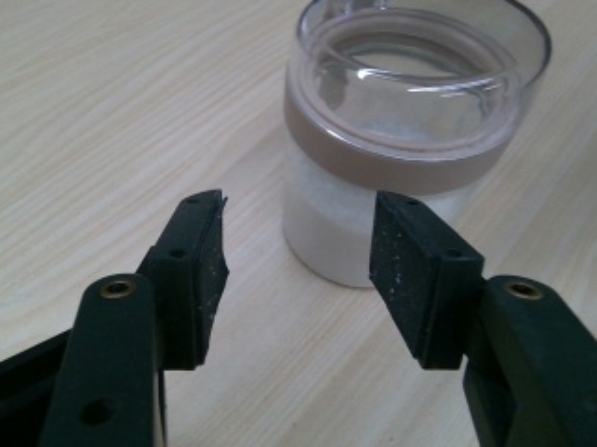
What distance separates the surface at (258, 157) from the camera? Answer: 23.9 centimetres
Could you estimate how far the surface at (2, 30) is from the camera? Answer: 30.2 centimetres
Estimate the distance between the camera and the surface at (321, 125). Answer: 12.4 centimetres
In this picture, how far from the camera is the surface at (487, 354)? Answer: 7.5 centimetres
